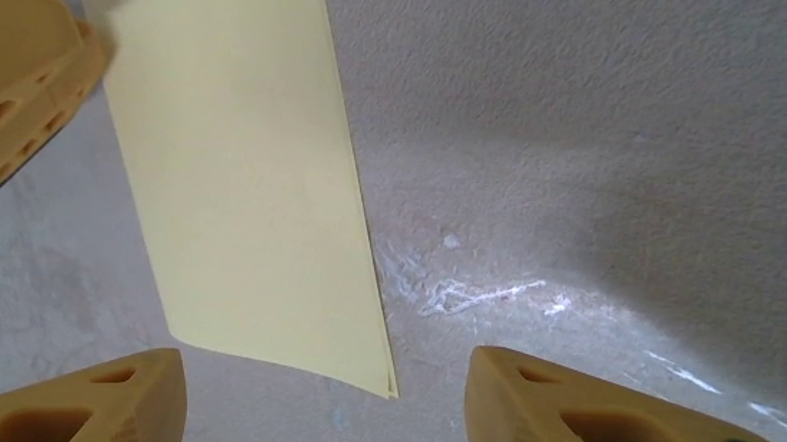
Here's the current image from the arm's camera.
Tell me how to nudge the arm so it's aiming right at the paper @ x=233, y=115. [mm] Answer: 26 millimeters to the left / 16 millimeters up
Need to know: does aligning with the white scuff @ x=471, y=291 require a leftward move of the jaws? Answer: no
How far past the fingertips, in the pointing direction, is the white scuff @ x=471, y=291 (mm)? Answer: 28 millimeters
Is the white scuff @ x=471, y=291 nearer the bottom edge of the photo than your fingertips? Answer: no
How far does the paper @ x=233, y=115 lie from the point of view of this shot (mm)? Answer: 156 millimeters
